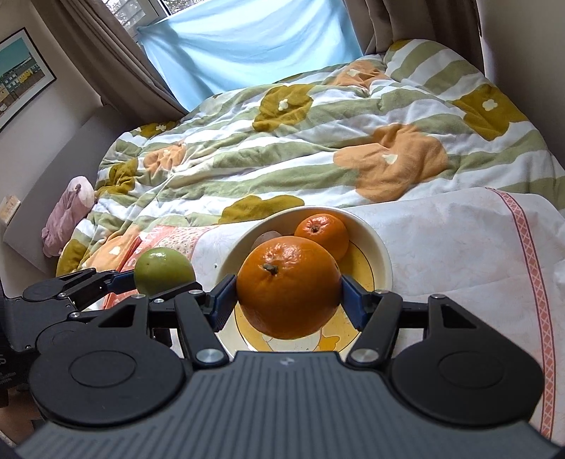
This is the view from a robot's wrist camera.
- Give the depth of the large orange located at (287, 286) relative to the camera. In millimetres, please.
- about 115 millimetres
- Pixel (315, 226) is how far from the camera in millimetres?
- about 272 millimetres
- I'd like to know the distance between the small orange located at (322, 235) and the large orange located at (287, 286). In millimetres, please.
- about 154 millimetres
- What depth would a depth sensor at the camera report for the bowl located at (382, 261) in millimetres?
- about 238 millimetres
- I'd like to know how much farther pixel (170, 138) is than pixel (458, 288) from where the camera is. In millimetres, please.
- about 974 millimetres
